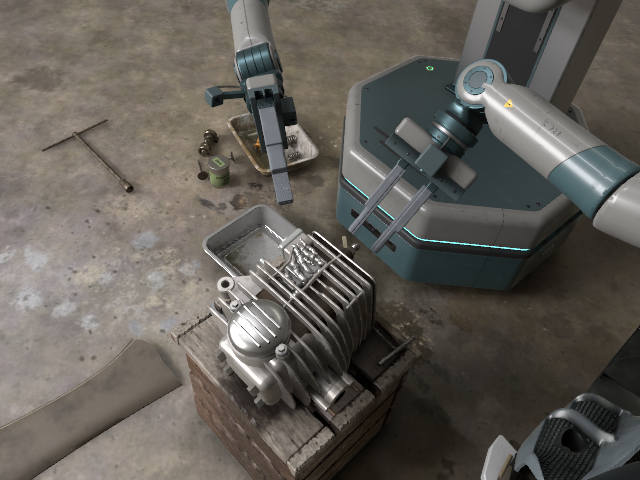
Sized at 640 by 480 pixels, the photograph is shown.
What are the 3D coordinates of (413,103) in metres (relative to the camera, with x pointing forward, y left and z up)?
(1.274, -0.212, 0.310)

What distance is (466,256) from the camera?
3.788 ft

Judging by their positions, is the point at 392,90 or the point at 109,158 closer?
the point at 392,90

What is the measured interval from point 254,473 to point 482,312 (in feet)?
1.970

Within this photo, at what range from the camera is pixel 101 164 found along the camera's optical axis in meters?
1.447

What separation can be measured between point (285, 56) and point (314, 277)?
4.161ft

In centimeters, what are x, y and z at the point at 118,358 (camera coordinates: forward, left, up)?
(109.6, 39.3, -23.1)

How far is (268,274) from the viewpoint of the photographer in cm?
73.5

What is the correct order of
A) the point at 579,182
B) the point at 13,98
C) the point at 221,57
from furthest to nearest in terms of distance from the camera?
the point at 221,57 > the point at 13,98 > the point at 579,182

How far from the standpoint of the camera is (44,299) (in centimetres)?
118.0

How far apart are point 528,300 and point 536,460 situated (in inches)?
29.53

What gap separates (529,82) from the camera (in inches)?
45.22

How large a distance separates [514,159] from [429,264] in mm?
282

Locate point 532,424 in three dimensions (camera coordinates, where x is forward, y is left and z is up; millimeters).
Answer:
(1079, -408, -354)

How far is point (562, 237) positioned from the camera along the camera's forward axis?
4.166ft

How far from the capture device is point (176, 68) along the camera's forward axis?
173.7cm

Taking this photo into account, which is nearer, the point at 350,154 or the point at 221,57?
the point at 350,154

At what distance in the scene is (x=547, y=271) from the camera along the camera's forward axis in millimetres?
1324

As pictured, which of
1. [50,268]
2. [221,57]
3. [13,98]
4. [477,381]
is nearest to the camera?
[477,381]

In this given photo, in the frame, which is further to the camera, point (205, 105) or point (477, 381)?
point (205, 105)

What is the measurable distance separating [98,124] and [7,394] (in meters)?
0.773

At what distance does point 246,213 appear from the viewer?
4.279 ft

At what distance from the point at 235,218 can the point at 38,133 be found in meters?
0.643
